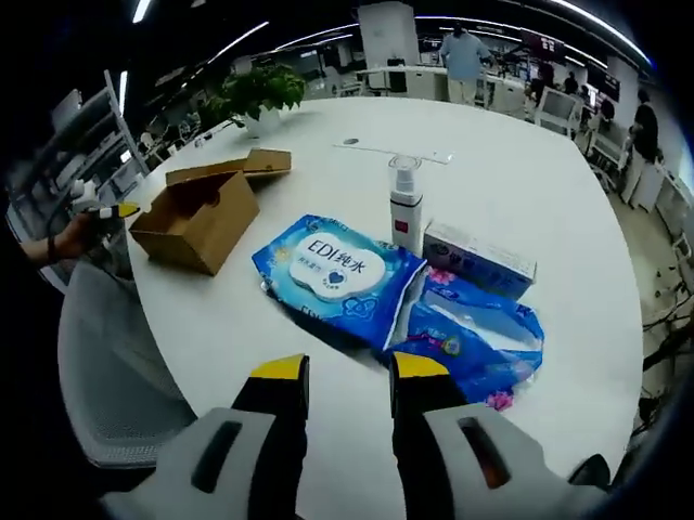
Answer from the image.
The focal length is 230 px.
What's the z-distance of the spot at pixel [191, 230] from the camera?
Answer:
~25.8 cm
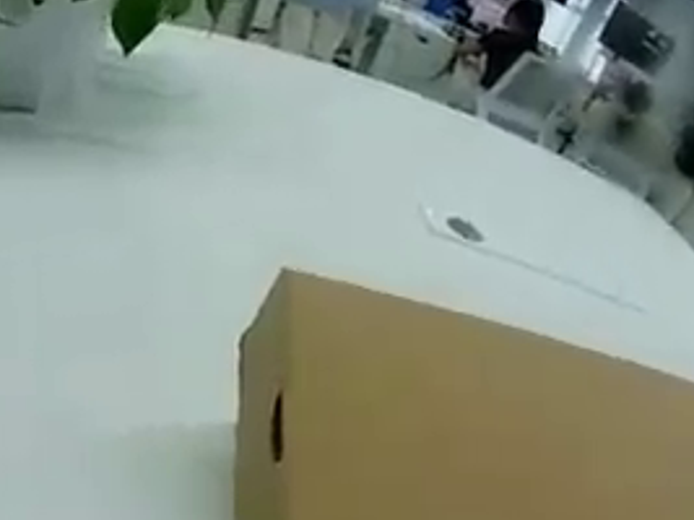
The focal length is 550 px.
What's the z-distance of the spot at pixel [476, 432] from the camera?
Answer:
~14.8 cm
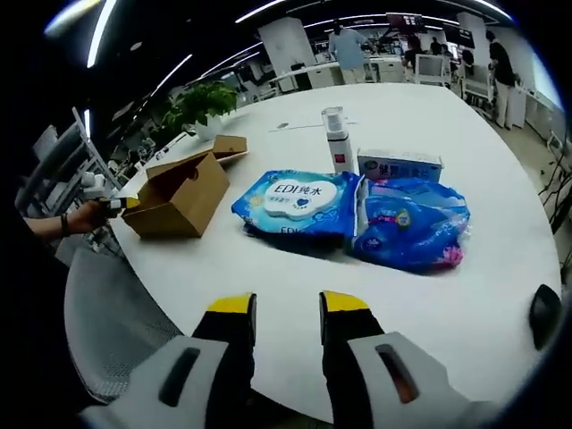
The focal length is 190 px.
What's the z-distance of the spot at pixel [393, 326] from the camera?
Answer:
~13.7 cm
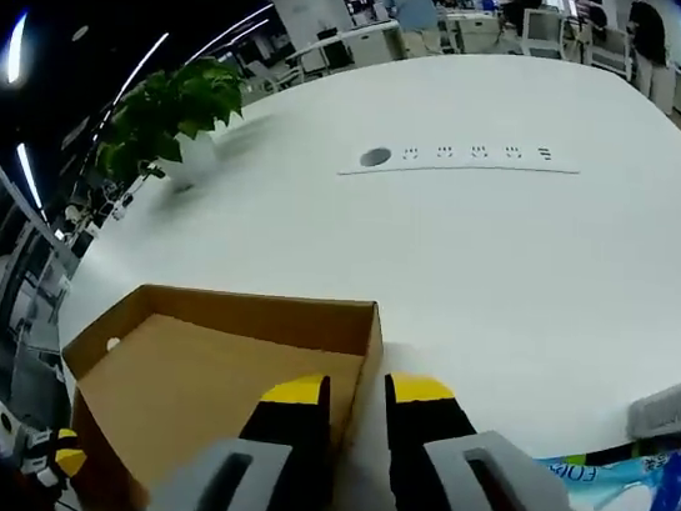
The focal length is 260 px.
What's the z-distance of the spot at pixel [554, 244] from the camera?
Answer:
~18.5 cm
